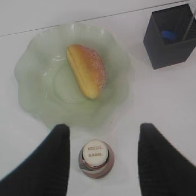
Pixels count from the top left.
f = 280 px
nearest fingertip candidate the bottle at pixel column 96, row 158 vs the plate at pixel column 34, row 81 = the bottle
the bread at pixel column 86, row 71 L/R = left
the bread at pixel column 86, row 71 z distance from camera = 50.5 centimeters
